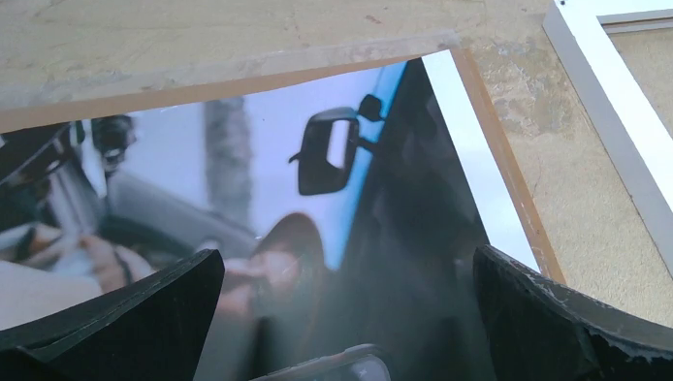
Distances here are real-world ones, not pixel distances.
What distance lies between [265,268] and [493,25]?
0.213 metres

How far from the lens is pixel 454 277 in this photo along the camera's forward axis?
0.182m

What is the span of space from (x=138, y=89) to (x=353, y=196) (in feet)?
0.501

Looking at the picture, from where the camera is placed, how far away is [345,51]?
10.45 inches

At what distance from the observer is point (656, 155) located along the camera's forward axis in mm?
188

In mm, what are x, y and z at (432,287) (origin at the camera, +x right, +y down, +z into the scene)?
(43, 43, 181)

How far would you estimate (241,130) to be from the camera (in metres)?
0.233

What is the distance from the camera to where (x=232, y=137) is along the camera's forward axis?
9.11 inches

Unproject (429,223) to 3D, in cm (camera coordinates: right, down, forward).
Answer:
(4.4, 1.6, 19.6)

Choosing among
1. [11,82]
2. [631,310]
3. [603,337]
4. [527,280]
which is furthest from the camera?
[11,82]

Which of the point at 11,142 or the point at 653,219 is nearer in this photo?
the point at 653,219

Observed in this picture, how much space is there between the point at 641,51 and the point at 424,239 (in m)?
0.199

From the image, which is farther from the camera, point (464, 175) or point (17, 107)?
point (17, 107)

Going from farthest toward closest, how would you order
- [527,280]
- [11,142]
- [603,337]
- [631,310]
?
1. [11,142]
2. [631,310]
3. [527,280]
4. [603,337]

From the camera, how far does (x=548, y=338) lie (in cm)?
8.7

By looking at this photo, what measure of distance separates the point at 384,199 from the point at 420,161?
29 mm

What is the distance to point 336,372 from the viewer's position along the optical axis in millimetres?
167

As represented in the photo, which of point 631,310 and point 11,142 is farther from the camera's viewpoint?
point 11,142

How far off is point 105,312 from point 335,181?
134 millimetres

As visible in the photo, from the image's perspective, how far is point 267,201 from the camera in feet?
0.687

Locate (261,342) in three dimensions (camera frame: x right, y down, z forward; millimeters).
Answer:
(-31, 63, 176)

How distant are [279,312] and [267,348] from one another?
0.015 meters

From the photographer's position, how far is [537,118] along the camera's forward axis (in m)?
0.227
